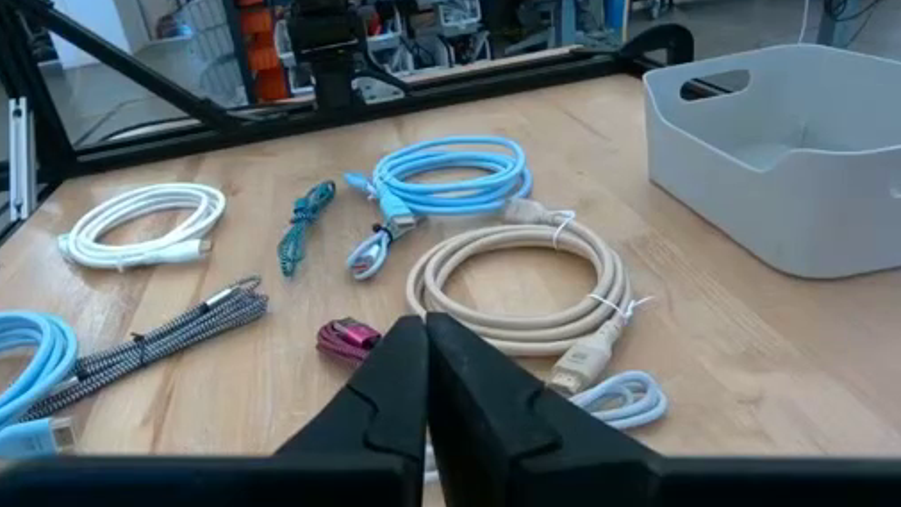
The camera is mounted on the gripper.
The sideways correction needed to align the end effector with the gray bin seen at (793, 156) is 213mm to the right.
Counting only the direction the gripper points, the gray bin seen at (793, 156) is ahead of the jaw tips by 201mm.
